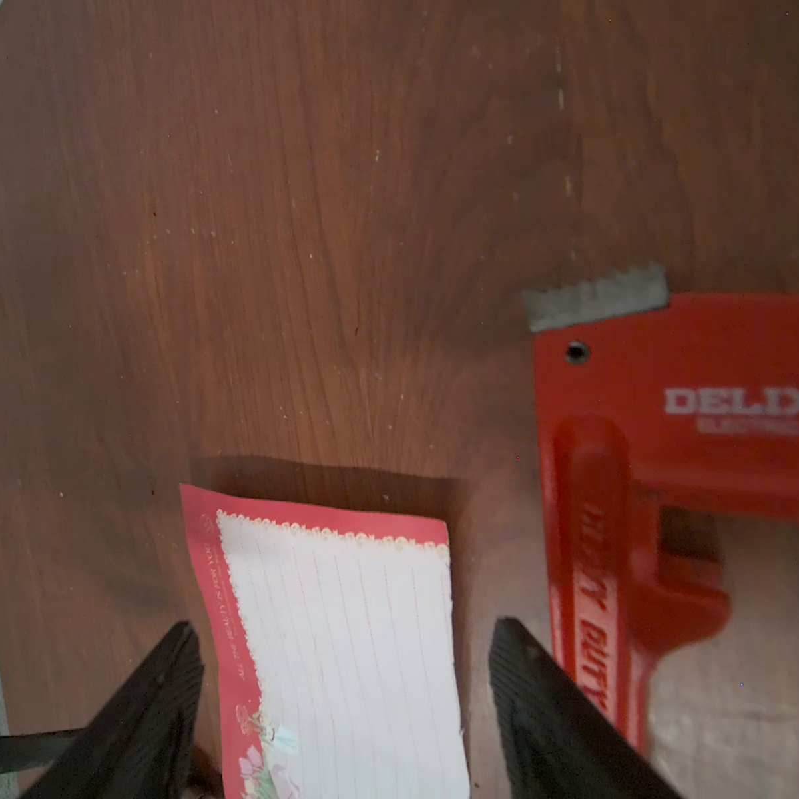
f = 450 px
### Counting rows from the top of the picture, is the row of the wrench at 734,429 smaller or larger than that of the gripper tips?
The row number is smaller for the wrench at 734,429.

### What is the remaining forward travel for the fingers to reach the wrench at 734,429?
Approximately 0.5 cm.

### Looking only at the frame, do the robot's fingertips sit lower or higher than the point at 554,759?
In the frame, the robot's fingertips appear higher than the point at 554,759.

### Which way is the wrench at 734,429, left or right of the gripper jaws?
The answer is right.

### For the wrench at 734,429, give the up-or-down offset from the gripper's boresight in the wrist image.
Around 4.6 cm up, I think.

